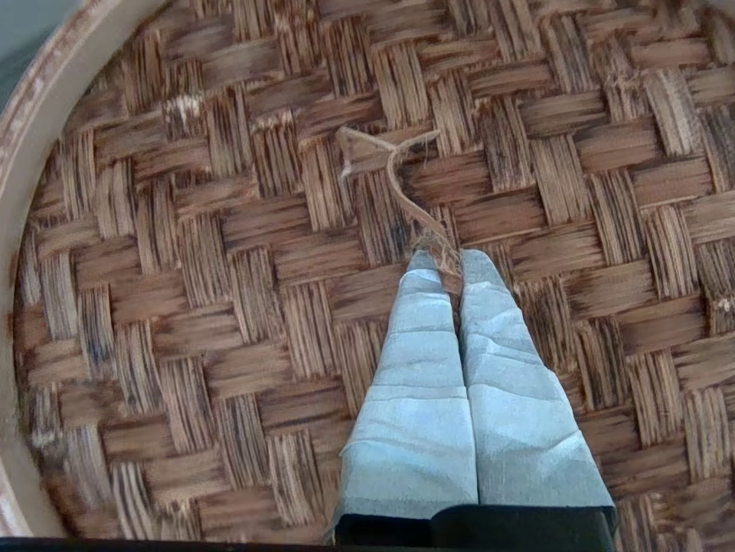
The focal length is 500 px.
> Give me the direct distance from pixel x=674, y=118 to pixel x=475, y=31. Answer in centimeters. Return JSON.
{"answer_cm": 6.8}
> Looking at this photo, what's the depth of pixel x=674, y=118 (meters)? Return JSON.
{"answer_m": 0.147}
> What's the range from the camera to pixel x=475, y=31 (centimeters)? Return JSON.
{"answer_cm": 15.7}
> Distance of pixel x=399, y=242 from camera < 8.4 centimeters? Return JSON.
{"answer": false}
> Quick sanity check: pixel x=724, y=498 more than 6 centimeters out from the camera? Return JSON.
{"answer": true}
